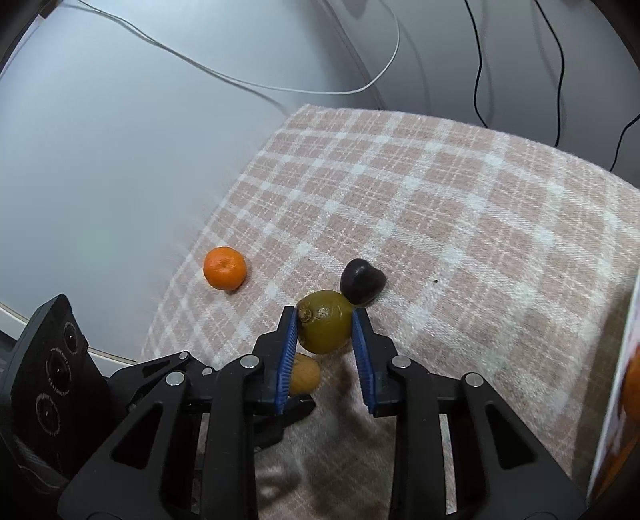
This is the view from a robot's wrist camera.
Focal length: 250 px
Q1. Calling sorted(objects, key=lambda o: o.y) on pixel coordinates with y pointing down, which is last, the dark small fruit seen at (363,282) or the small brownish-yellow fruit seen at (305,374)?
A1. the small brownish-yellow fruit

Q2. Reading the photo row by row from the top, which of the small brownish-yellow fruit seen at (305,374) or the dark small fruit seen at (363,282) would you reach first?
A2. the dark small fruit

